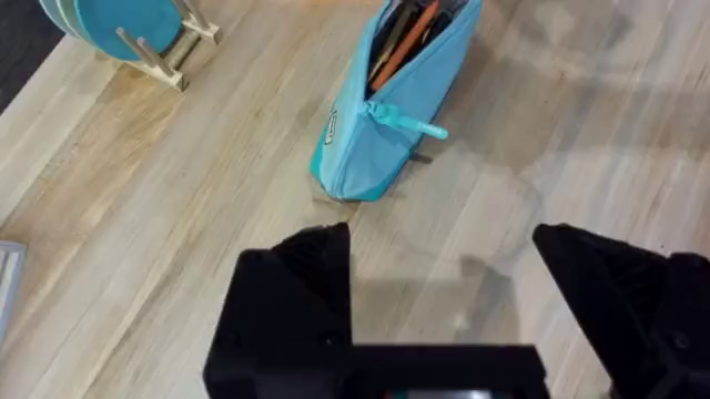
Does the point at (628, 28) fall at a range of less than 29 inches from the camera?
yes
What is the depth value of the point at (401, 21)? No need to be exact. Tell me briefly.
Roughly 16 inches from the viewpoint.
How far into the scene is the point at (611, 140), counting from the camera? No need to be exact. Tell me briefly.
Approximately 16 inches.
